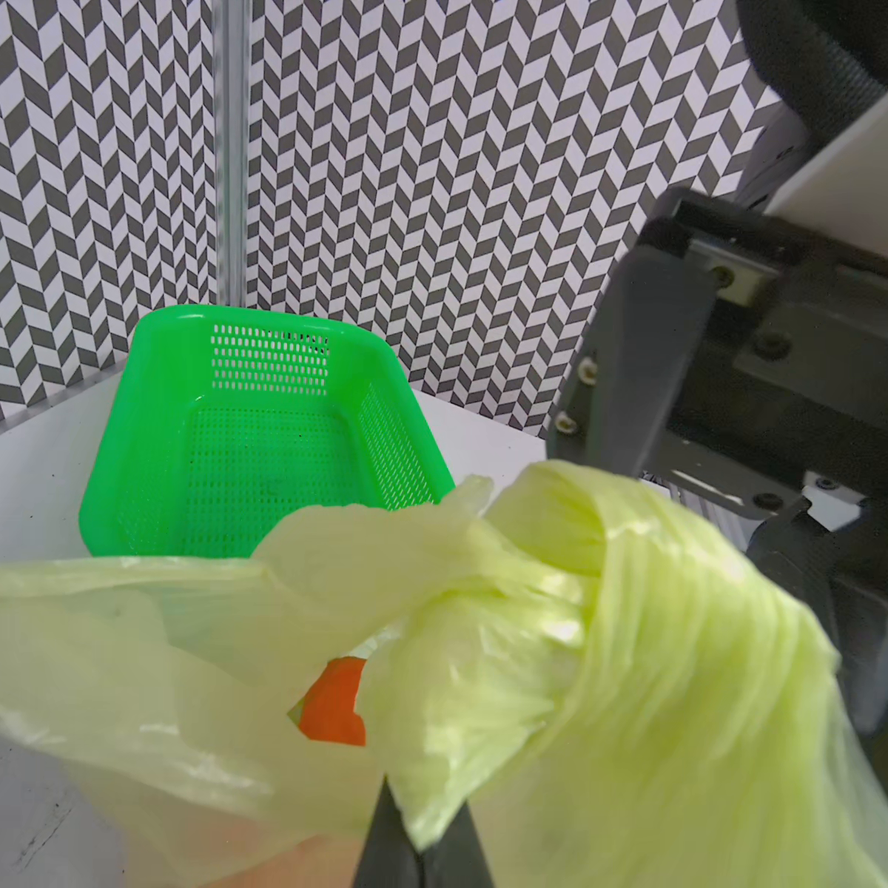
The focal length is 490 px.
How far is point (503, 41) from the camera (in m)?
0.532
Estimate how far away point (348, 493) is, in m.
0.518
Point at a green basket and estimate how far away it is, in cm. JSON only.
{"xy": [266, 417], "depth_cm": 57.9}
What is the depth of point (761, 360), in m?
0.113
